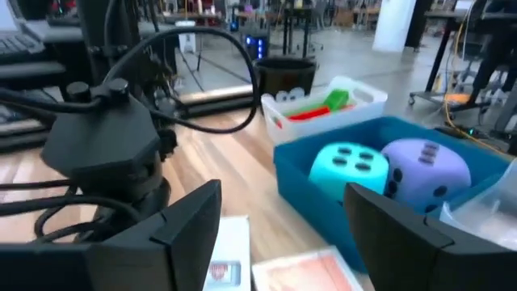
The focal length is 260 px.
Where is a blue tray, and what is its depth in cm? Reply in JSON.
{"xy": [305, 191], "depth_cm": 30.5}
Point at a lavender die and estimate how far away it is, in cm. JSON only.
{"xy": [426, 168], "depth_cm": 29.1}
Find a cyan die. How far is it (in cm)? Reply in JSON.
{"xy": [348, 169], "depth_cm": 28.5}
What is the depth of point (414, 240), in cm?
6.5
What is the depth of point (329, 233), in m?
0.29
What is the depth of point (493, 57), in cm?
264.5
